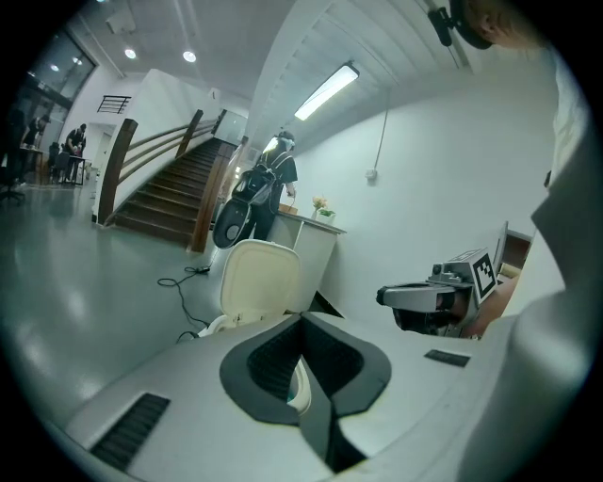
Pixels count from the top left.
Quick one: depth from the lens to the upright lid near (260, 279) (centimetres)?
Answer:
35.9 centimetres.
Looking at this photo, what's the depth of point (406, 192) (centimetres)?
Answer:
91.0 centimetres.
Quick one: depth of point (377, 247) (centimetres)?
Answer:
104.6 centimetres.
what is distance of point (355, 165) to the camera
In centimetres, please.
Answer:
144.2 centimetres.
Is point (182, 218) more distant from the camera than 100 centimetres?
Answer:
Yep.
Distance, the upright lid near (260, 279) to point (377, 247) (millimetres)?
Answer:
984 millimetres.
